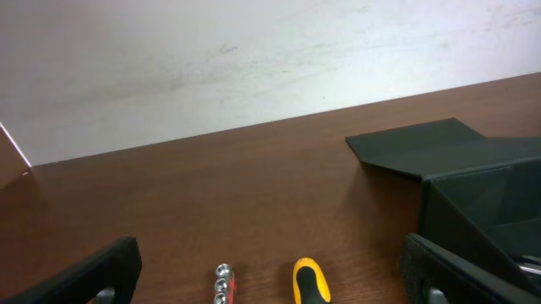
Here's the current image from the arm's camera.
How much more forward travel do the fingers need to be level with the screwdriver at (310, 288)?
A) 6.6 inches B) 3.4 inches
B
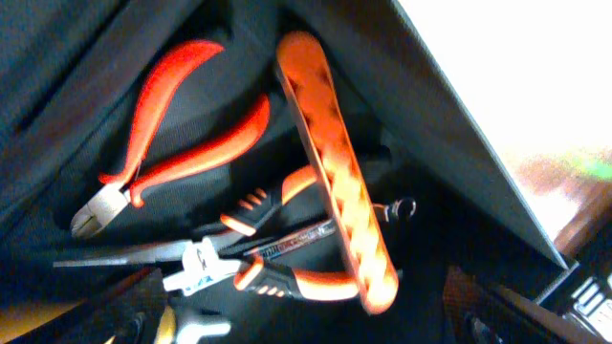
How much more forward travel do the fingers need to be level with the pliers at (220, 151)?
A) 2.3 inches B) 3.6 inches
A
